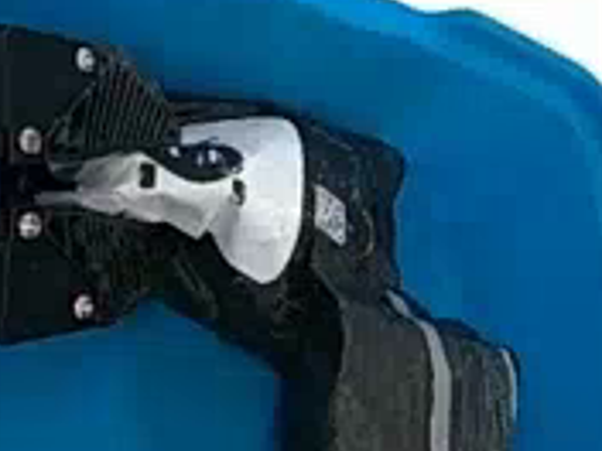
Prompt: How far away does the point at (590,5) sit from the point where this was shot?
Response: 16.9 inches

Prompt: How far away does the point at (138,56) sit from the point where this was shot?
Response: 8.2 inches

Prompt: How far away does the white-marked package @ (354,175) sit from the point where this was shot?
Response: 8.6 inches

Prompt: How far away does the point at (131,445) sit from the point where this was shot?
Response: 8.0 inches

